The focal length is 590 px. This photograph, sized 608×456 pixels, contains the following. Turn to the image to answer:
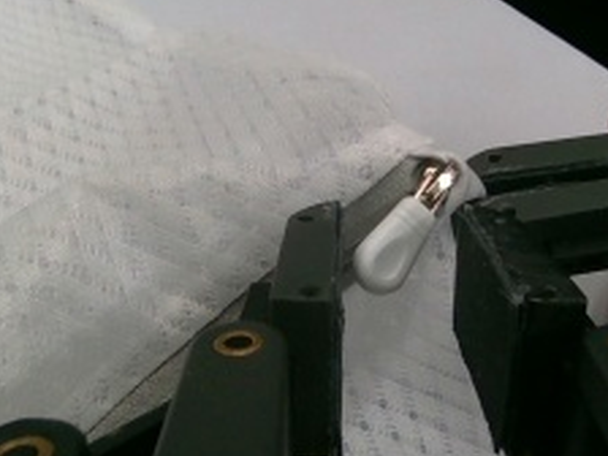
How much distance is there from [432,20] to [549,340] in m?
0.265

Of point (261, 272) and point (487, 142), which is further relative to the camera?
point (487, 142)

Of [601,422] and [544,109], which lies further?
[544,109]

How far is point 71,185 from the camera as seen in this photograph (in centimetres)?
16.4

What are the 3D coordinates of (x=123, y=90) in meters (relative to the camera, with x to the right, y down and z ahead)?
(-0.058, -0.044, 0.196)

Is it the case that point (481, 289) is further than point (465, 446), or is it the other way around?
point (465, 446)

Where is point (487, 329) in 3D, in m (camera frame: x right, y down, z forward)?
(0.027, 0.015, 0.083)

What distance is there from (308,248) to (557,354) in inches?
1.55

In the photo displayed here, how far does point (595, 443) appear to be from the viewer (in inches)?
2.61

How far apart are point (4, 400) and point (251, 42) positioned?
0.554ft

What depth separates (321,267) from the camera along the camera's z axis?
0.282ft

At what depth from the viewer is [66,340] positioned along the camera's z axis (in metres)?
0.126

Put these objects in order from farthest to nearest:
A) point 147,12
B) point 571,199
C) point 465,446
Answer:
point 147,12, point 465,446, point 571,199

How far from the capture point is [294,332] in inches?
3.03

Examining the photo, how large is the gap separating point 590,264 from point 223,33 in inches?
6.61

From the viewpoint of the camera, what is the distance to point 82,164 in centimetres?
17.2

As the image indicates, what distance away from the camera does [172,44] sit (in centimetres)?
22.1

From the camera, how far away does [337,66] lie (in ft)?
0.807

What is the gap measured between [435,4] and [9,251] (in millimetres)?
258

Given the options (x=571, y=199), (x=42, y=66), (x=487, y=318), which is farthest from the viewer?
(x=42, y=66)

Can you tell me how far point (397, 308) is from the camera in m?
0.164

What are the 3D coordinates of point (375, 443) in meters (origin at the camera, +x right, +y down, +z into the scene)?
(0.019, 0.056, 0.151)

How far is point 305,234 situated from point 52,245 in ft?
0.251
